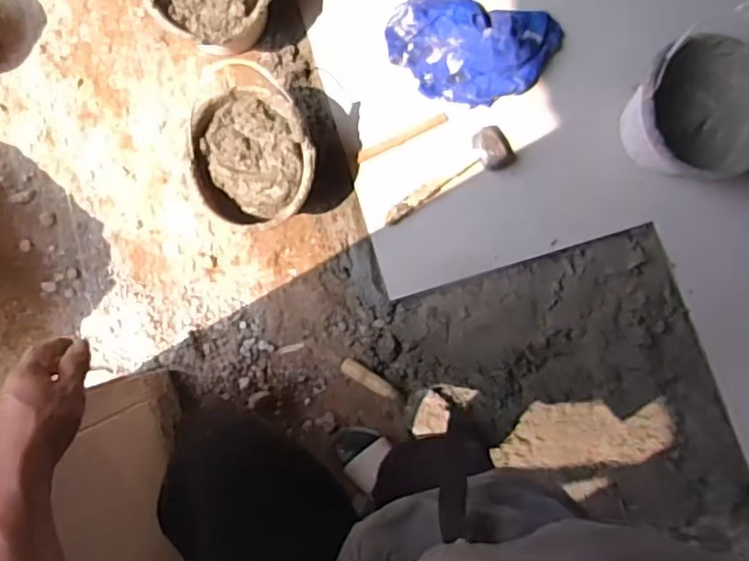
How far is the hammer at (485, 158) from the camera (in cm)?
135.9
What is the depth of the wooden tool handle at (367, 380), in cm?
129.6
